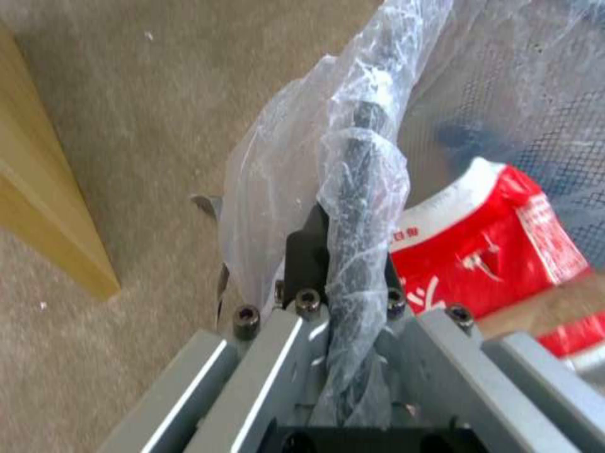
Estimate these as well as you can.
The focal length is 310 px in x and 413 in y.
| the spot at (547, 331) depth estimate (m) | 0.157 |
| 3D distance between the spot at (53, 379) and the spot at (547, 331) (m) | 0.457 |
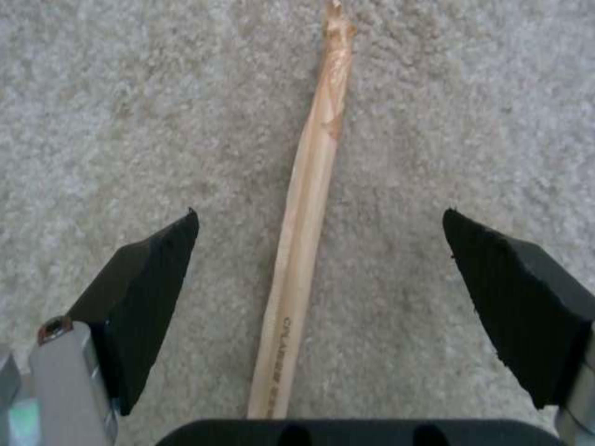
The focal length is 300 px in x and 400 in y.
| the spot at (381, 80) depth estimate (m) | 0.147 |
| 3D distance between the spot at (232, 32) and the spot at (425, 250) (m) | 0.124 |
